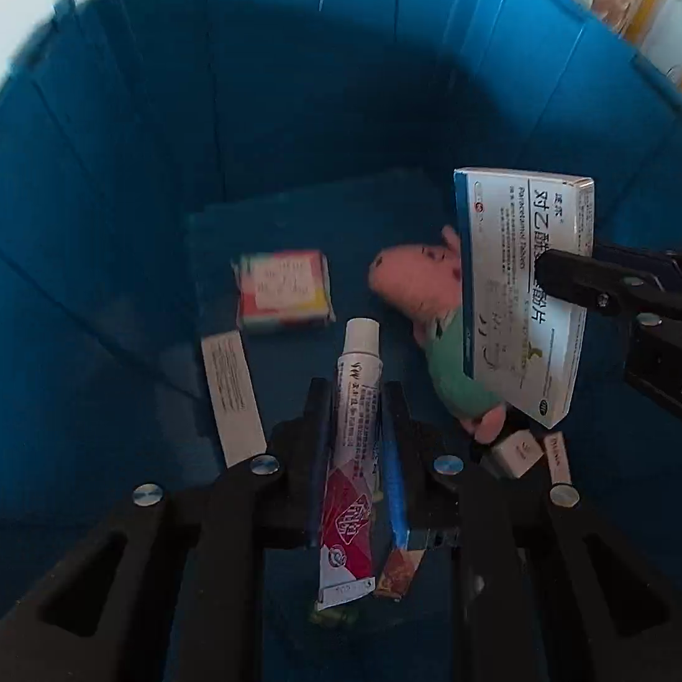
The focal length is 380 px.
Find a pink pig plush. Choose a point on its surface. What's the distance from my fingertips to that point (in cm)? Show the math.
Where the fingertips would meet: pixel (351, 394), depth ≈ 13.1 cm
Pink pig plush: pixel (417, 279), depth ≈ 30.8 cm
Ahead = object depth - fingertip depth = 30.8 - 13.1 = 17.7 cm
Right of the fingertips ≈ 5.3 cm
Down from the fingertips ≈ -4.7 cm
Distance = √(ahead² + right² + down²) = √(17.7² + 5.3² + (-4.7)²) = 19.1 cm
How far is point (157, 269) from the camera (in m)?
0.298
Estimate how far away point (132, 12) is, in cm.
18.9
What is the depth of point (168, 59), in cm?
23.8
